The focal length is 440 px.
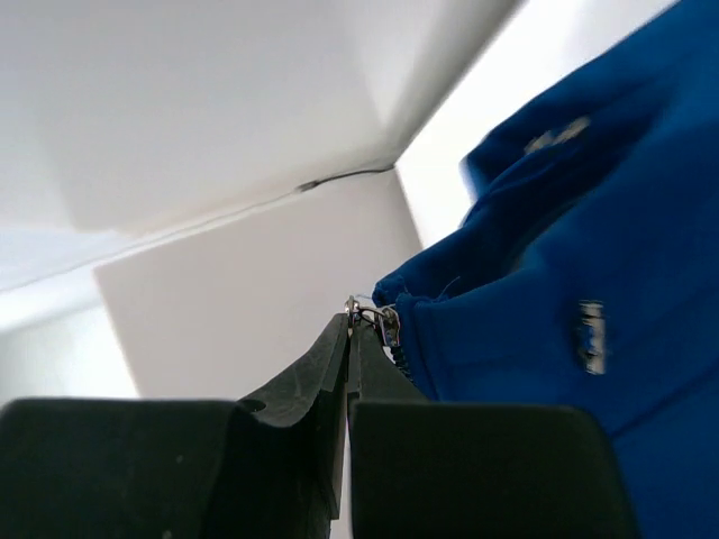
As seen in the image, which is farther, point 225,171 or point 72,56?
point 225,171

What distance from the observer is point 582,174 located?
211mm

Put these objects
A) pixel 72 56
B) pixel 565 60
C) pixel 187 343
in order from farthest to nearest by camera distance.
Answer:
pixel 187 343, pixel 565 60, pixel 72 56

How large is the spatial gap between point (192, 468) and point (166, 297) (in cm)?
79.7

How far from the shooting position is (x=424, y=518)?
0.029 m

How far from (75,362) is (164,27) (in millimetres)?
1417

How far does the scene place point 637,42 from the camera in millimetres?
180

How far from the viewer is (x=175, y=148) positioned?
1.230 ft

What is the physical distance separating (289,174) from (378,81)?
0.295m

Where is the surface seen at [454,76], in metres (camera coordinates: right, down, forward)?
(0.084, -0.188, 0.436)

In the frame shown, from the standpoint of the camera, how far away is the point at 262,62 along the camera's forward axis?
0.914 ft

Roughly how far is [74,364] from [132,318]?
0.776m

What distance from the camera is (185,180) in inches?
19.09

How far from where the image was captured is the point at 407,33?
1.024ft

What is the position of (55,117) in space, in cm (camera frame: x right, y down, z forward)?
(-18.1, -8.6, 25.2)

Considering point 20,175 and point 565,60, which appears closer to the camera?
point 565,60

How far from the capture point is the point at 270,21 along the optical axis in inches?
9.38
